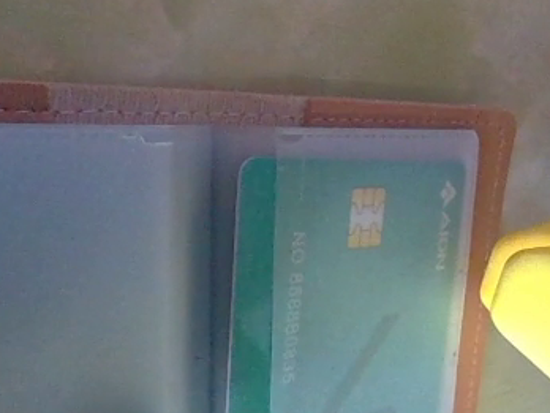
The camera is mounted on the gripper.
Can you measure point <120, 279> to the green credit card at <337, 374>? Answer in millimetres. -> Estimated: 49 mm.
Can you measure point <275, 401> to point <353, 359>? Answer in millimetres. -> Estimated: 19 mm.
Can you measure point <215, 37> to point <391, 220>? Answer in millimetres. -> Estimated: 46 mm.
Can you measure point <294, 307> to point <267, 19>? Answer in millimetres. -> Estimated: 50 mm.
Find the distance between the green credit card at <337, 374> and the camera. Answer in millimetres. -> Somewhere near 116 mm.
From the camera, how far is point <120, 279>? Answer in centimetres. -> It's roughly 8.6 cm from the lens.
